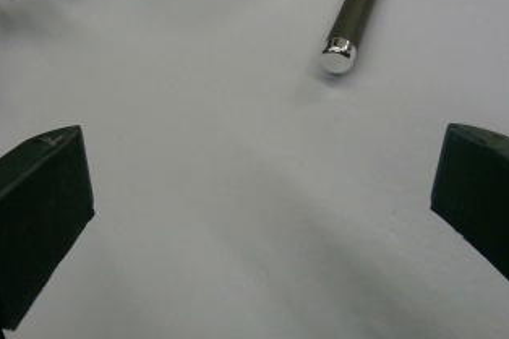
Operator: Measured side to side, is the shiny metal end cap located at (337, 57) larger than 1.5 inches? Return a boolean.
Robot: false
